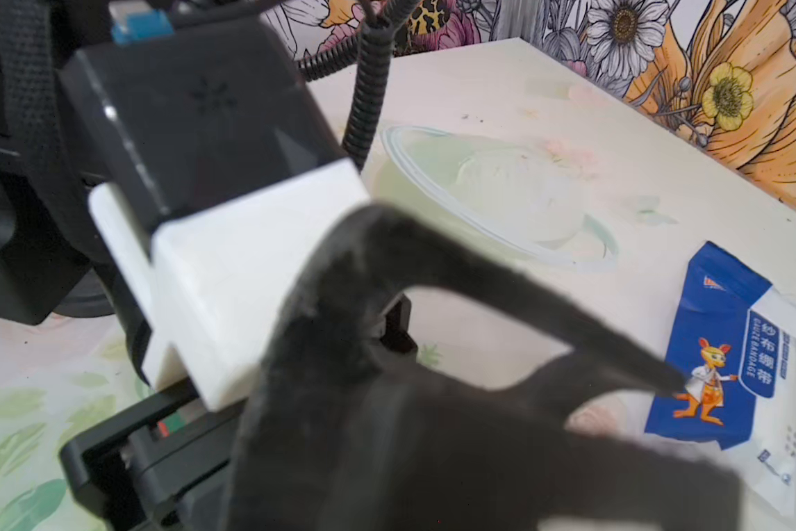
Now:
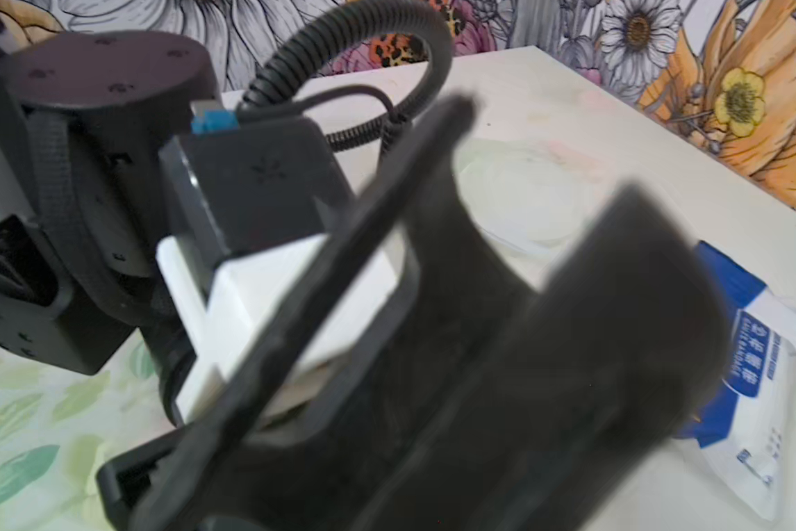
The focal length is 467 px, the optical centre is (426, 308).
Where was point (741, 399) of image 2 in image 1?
[759, 400]
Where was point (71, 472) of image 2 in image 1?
hidden
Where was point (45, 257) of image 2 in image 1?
moved
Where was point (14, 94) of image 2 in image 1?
moved
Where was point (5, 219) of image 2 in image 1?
moved
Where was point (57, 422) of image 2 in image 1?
hidden
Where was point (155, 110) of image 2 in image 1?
moved
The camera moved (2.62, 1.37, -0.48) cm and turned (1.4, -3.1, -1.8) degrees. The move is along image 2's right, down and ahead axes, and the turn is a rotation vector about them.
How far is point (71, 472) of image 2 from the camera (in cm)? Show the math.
Same point in image 1: hidden, so can't triangulate
Depth by eye: about 24.9 cm
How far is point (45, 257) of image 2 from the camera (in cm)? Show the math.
Same point in image 1: it moved, so can't triangulate
Depth by eye: about 17.2 cm
